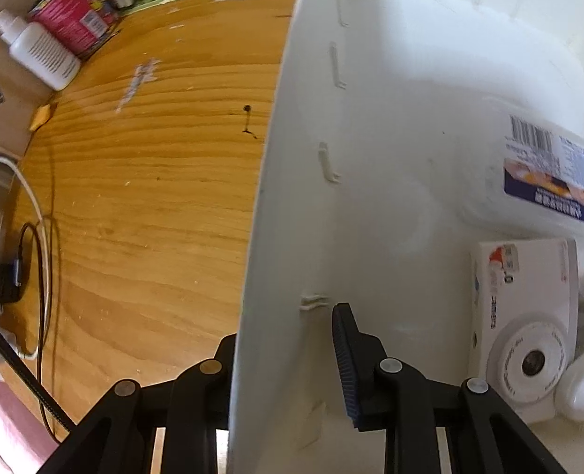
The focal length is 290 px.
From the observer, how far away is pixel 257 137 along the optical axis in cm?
15.7

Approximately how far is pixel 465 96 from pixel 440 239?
0.093 m

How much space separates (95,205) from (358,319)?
18.8cm

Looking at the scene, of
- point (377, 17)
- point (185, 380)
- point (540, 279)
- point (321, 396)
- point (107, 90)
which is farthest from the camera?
point (107, 90)

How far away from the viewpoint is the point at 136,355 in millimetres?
148

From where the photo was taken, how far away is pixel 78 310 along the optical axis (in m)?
0.161

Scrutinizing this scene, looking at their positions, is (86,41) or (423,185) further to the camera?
(86,41)

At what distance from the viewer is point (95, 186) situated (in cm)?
17.5

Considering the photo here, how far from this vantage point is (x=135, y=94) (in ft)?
0.605

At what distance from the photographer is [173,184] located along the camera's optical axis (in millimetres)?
161

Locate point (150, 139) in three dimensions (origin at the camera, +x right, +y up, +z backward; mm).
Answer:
(-96, 66, -172)

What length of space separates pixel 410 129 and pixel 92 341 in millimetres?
241

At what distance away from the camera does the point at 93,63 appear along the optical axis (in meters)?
0.213

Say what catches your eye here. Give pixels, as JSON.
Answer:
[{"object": "bin wall", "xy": [279, 253]}]

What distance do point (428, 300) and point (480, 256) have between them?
34 millimetres

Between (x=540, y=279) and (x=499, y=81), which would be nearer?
(x=540, y=279)

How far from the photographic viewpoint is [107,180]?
173 millimetres

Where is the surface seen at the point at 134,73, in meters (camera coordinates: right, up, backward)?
(-0.135, 0.140, -0.191)
